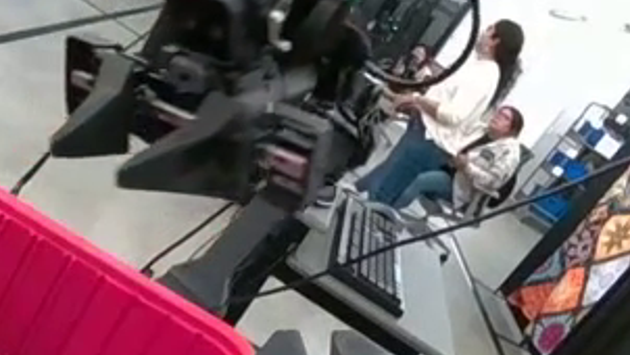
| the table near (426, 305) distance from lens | 1.35 metres |
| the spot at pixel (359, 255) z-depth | 1.29 metres |
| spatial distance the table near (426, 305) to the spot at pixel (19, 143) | 2.33 metres |
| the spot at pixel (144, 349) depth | 0.55 metres |
